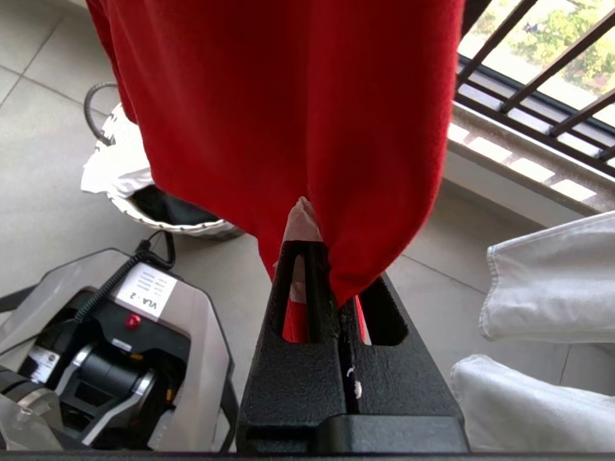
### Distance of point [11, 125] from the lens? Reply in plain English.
Looks like 45.1 in.

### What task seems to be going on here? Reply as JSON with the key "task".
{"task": "handling laundry"}

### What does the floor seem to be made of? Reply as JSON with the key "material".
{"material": "tile"}

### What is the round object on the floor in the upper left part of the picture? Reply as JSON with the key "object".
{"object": "basket with cloth items in it"}

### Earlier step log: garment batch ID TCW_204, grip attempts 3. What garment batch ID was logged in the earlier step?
The garment batch ID logged was TCW_204.

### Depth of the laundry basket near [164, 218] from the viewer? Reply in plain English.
The camera is 33.6 in from the laundry basket near [164, 218].

